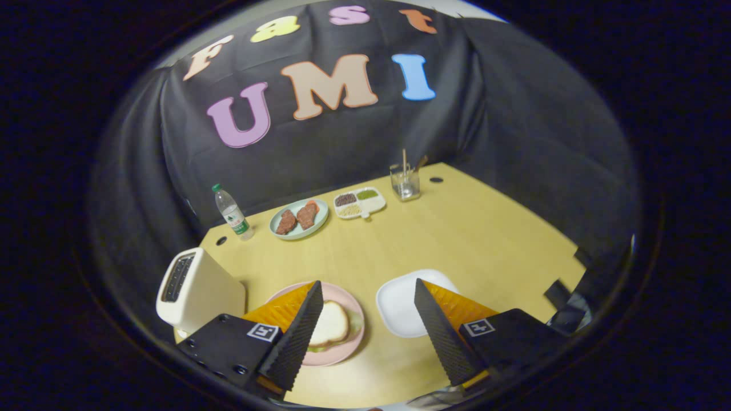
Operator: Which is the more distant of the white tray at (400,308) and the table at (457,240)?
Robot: I'd go with the table.
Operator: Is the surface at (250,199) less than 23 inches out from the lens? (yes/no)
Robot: No
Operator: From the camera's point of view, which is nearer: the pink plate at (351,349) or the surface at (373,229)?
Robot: Pretty sure it's the pink plate at (351,349).
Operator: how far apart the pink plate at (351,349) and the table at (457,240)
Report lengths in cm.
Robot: Somewhere around 33.9 centimetres.
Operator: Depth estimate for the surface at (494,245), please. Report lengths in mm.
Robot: 353 millimetres from the camera.
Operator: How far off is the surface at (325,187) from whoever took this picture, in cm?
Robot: It's about 85.9 centimetres away.
